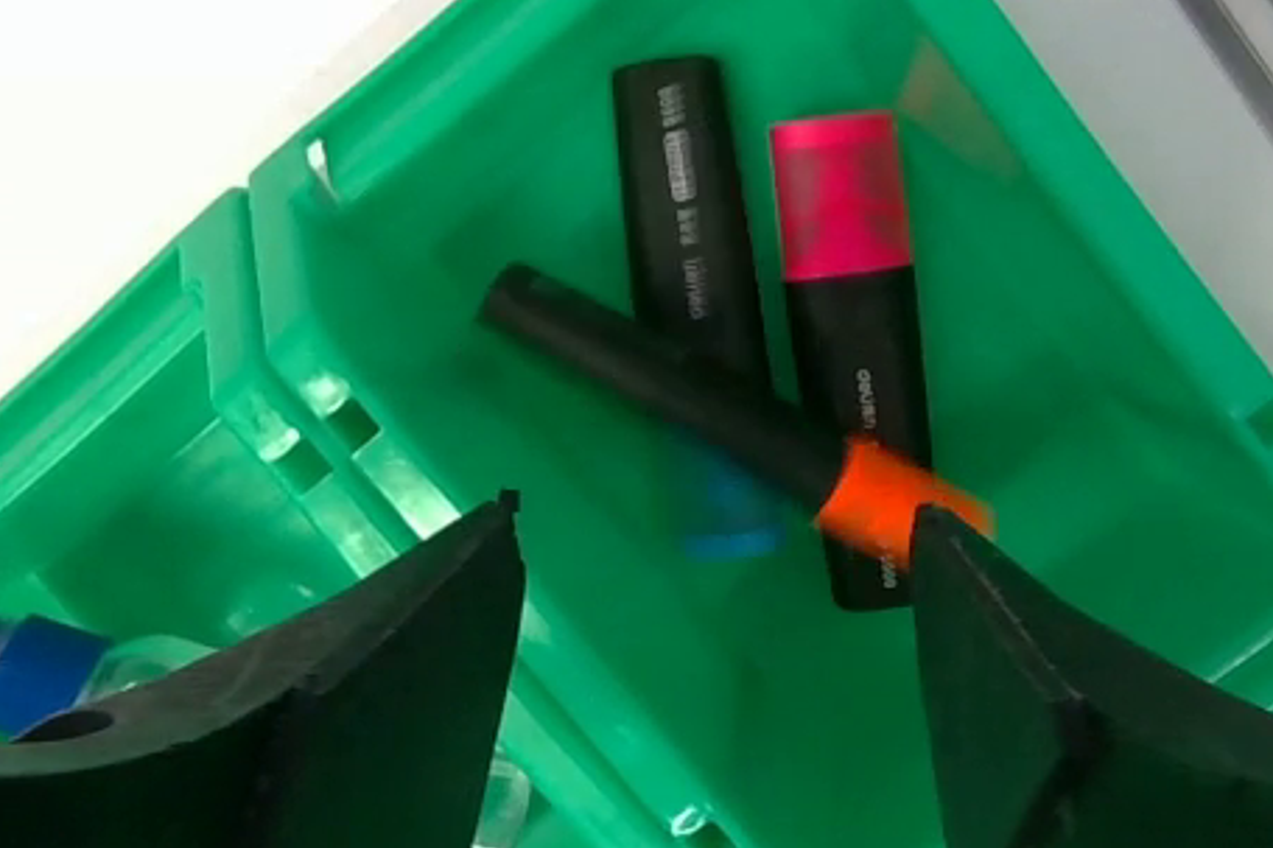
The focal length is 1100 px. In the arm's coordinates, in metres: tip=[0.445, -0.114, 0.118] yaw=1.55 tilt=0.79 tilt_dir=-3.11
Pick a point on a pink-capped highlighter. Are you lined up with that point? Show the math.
Pink-capped highlighter: at (837, 177)
Going straight down, the gripper lands at: (745, 460)
Error right in the image ≈ 0.017 m
Error up in the image ≈ 0.056 m
Image right, in the arm's axes = (cos(yaw), sin(yaw)) = (cos(1.55), sin(1.55)) = (0.021, 1.000)
Image up, in the arm's axes = (-sin(yaw), cos(yaw)) = (-1.000, 0.021)
Move = error right * image right + error up * image up = 0.017 * (0.021, 1.000) + 0.056 * (-1.000, 0.021) = (-0.056, 0.018) m
Goal = tip + move = (0.445, -0.114) + (-0.056, 0.018) = (0.389, -0.096) m
Length of the move = sqrt((-0.056)^2 + 0.018^2) = 0.059 m
Lined up (within 0.02 m)? 0.059 >= 0.02, so no
